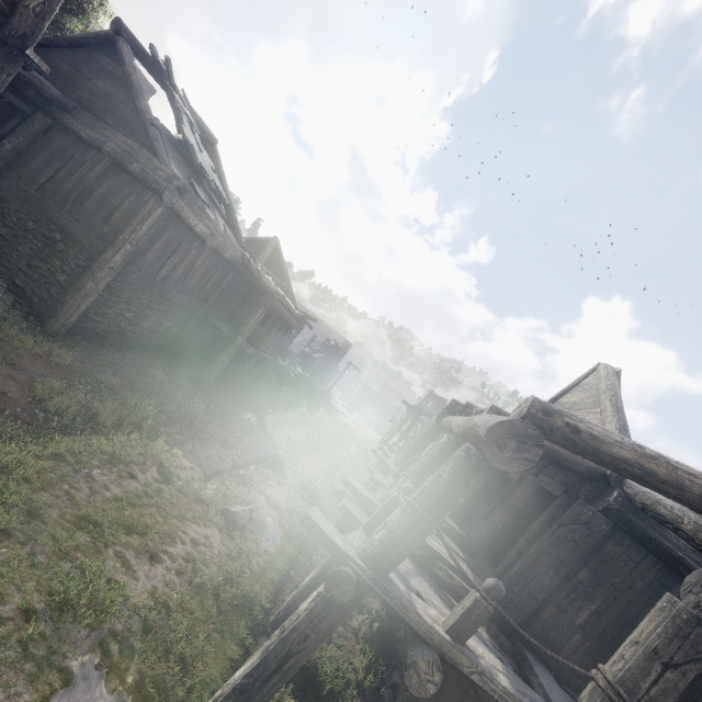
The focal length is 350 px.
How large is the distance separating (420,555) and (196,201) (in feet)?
37.6

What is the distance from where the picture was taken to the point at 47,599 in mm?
3910

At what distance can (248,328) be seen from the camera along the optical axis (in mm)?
14406

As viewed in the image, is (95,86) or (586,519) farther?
(95,86)

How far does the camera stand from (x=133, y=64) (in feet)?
35.3

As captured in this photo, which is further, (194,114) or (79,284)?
(194,114)

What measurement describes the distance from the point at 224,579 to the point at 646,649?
5761 millimetres

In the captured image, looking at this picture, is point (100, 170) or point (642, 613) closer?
point (642, 613)

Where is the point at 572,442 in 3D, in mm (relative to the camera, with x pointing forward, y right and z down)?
(3852, 2425, 1005)

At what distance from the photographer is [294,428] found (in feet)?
57.8

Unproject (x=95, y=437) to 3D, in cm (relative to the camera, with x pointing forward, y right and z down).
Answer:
(685, -498, 168)

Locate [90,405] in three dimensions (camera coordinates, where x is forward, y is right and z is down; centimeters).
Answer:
(800, -594, 124)

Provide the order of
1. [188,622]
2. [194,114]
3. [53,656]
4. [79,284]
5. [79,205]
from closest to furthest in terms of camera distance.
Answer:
[53,656] → [188,622] → [79,284] → [79,205] → [194,114]

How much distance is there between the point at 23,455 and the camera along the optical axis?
5.30 metres

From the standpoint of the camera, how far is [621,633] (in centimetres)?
500

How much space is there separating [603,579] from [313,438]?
46.9ft

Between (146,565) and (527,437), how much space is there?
5.59 m

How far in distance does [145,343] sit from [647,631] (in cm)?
1455

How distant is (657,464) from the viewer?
145 inches

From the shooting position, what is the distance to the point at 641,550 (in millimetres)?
5203

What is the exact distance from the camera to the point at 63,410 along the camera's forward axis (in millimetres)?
7102

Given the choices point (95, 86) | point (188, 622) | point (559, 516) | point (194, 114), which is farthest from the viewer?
point (194, 114)

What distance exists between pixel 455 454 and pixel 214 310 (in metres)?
13.9
